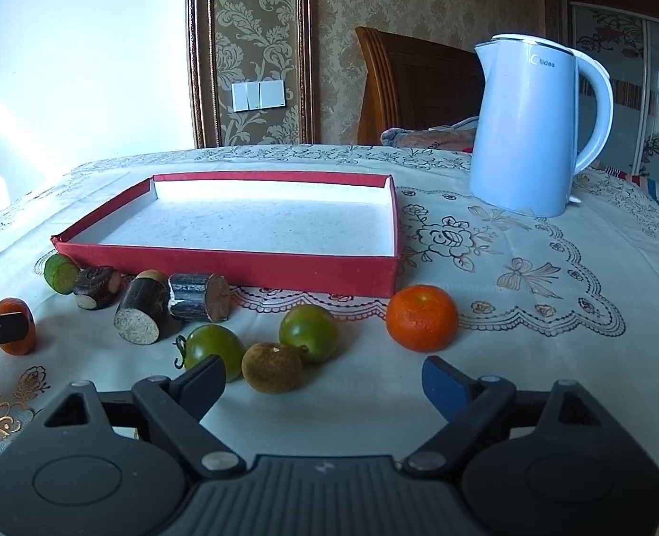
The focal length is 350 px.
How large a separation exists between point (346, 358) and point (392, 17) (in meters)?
1.483

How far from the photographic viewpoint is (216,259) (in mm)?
246

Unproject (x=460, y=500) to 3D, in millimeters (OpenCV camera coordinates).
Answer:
(21, 37, 45)

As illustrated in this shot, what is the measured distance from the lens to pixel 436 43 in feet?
4.320

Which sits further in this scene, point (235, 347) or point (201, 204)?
point (201, 204)

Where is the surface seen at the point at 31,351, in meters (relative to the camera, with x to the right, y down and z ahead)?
(-0.221, 0.062, 0.187)

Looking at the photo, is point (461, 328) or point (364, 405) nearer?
point (364, 405)

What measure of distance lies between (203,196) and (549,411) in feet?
1.437

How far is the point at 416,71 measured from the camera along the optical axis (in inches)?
48.75

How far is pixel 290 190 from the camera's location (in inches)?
16.10

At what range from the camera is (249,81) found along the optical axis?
948 mm

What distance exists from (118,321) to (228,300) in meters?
0.079

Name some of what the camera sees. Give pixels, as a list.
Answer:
- stem [182, 348]

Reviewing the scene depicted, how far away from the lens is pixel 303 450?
0.148 meters

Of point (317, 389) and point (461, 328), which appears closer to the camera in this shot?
point (317, 389)

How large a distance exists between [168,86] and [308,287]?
0.910m

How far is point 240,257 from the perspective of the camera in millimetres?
242

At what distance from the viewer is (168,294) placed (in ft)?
0.734
